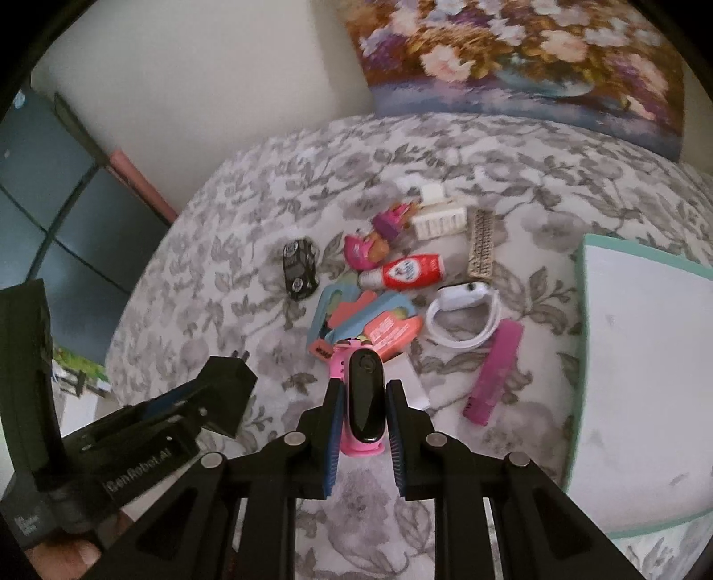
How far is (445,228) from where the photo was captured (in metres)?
0.241

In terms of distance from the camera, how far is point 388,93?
0.372 m

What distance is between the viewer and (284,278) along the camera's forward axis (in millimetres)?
280

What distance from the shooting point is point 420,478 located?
0.064 m

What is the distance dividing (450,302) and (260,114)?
0.713 metres

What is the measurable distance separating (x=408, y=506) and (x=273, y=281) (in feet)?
0.878

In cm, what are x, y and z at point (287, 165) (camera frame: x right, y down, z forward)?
(-13.8, -27.7, 44.5)

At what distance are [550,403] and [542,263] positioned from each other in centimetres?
12.2

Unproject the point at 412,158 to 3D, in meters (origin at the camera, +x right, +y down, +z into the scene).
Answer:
(0.070, -0.211, 0.325)

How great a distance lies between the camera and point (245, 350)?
278 millimetres

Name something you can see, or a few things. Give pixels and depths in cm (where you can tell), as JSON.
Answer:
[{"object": "white band", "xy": [463, 316]}, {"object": "mint-framed white board", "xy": [642, 379]}, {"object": "pink doll", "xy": [374, 241], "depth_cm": 24.2}, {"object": "red tube", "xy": [408, 270], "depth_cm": 22.6}, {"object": "purple comb", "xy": [492, 372], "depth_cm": 17.6}, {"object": "black screen", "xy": [363, 401], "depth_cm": 11.4}]

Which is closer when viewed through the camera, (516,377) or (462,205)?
(516,377)

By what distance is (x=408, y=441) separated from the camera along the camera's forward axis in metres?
0.077

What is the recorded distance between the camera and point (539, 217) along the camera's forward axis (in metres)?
0.220

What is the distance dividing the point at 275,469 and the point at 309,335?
0.178 m

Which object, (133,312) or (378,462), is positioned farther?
(133,312)

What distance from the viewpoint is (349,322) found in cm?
20.4

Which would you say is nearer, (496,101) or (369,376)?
(369,376)
